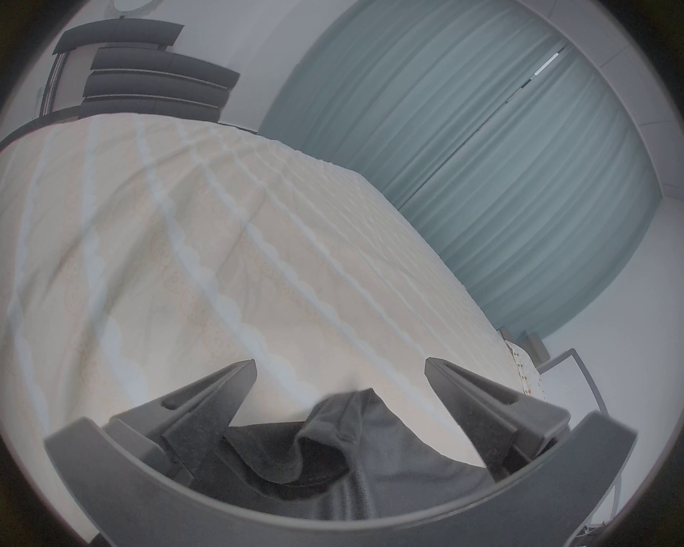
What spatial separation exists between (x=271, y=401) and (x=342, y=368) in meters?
0.067

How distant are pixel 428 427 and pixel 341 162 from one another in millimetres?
1532

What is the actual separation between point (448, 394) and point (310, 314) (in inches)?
4.90

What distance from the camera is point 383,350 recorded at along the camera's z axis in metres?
0.195

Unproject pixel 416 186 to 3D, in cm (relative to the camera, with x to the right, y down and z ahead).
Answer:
(51.8, -59.7, 113.8)

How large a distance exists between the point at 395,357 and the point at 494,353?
0.687 metres

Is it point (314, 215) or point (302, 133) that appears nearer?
point (314, 215)

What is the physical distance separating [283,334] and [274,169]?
31.9 cm

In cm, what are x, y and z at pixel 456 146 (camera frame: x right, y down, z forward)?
(75.3, -82.7, 93.7)

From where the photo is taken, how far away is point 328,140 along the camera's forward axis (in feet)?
4.155

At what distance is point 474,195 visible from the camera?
998 mm

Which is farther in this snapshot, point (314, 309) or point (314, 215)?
point (314, 215)

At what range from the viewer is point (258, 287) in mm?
145

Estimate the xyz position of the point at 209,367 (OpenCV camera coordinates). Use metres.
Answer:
(-0.078, 0.056, 0.087)

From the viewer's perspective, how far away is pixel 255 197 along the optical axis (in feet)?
0.720

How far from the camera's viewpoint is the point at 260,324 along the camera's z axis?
12.7cm

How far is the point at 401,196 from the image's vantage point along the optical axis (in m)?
1.206

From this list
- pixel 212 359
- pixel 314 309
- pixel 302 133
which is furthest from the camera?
pixel 302 133

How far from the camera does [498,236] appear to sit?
3.316ft

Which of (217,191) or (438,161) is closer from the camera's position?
(217,191)

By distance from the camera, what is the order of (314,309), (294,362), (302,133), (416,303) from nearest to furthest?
(294,362), (314,309), (416,303), (302,133)

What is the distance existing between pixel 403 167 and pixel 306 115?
0.961 m

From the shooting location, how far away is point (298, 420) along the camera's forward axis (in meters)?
0.099
